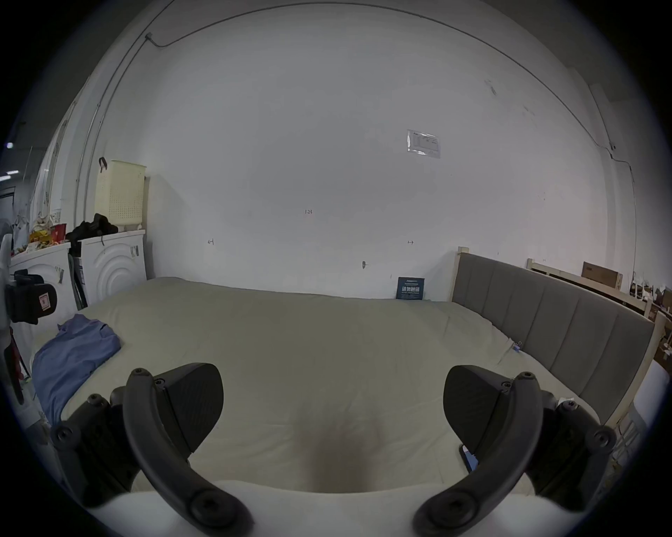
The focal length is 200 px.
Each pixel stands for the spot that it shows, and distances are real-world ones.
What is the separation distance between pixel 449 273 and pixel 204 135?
188.7 centimetres

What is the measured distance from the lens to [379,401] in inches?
15.30

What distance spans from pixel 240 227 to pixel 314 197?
0.48m

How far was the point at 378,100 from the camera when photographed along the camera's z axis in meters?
0.93

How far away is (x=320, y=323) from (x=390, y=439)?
519 mm

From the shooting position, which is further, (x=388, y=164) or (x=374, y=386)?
(x=388, y=164)

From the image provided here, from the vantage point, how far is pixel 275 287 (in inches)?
46.03

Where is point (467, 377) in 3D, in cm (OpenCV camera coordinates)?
(6.1, 5.0, 7.0)

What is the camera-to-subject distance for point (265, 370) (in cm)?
45.9

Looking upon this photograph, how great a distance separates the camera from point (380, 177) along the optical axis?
1.04 meters

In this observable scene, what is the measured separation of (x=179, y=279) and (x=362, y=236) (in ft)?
4.10

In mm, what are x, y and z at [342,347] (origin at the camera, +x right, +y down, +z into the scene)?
(21, 253, 608)

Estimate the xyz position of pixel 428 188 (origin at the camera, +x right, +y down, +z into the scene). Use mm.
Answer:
(554, -486, 1051)

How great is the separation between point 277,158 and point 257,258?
0.61 m

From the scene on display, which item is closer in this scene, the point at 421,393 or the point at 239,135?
the point at 421,393

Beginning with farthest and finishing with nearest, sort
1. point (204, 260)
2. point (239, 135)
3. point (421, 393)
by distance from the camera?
point (204, 260) → point (239, 135) → point (421, 393)

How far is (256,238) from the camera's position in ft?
3.65

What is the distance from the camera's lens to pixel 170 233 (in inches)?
43.22

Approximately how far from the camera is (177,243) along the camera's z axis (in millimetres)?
1113

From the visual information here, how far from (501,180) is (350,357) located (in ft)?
5.05

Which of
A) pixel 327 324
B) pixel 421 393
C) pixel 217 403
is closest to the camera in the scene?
pixel 217 403

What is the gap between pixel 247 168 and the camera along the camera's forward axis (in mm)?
1023

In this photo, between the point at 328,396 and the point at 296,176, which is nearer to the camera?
the point at 328,396
